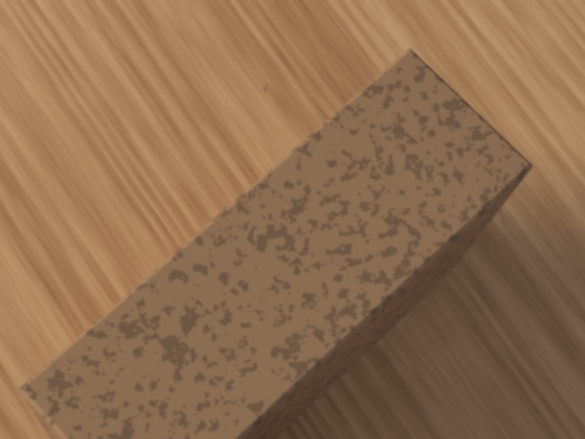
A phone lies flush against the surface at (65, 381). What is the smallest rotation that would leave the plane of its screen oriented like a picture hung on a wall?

90°.

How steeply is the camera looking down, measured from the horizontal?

71°.

